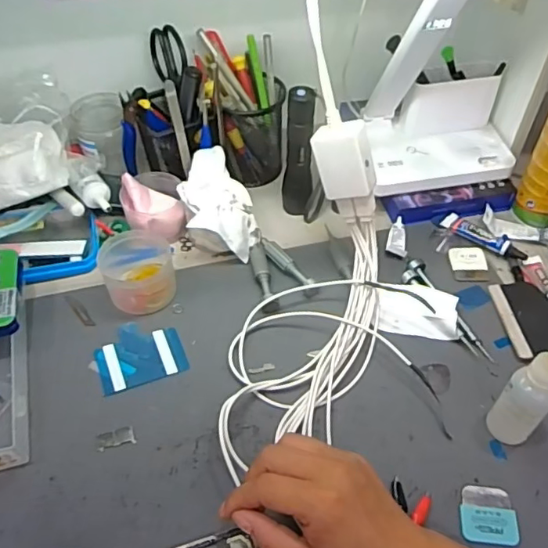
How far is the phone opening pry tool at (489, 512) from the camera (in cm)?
40.5
